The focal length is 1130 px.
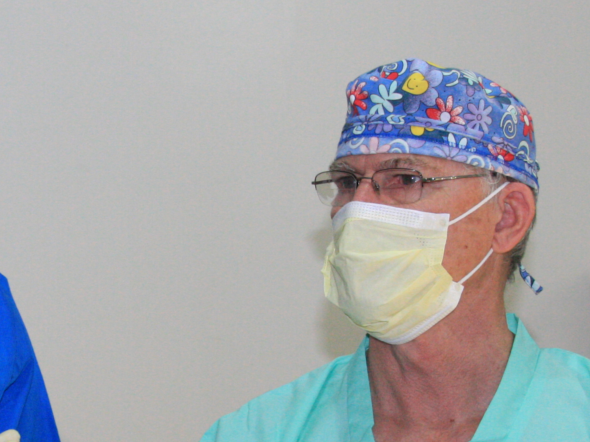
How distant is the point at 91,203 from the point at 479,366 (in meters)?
1.50

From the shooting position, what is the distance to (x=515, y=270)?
1.49 meters

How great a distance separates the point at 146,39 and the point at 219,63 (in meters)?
0.18

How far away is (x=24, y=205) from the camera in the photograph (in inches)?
104

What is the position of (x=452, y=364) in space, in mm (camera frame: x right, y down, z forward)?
(184, 171, 1361)

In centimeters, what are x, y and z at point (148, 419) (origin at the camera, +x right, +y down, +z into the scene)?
(-35, 47, 266)

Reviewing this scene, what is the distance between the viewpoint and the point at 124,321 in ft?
8.76

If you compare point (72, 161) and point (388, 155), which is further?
point (72, 161)

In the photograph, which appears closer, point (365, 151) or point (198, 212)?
point (365, 151)

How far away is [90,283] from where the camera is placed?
8.74ft

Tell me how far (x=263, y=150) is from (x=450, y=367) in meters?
1.48

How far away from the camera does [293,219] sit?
9.12ft

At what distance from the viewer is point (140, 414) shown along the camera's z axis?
2659mm

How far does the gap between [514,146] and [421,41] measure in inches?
60.0

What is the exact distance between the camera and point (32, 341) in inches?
104

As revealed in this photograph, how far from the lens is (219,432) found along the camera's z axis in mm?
1306

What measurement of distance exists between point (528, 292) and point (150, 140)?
1.00 m

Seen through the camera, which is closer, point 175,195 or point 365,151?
point 365,151

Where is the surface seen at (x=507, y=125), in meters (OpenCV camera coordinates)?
(0.25, -0.11, 1.40)

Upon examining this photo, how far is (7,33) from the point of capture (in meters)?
2.66

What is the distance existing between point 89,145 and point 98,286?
1.10ft
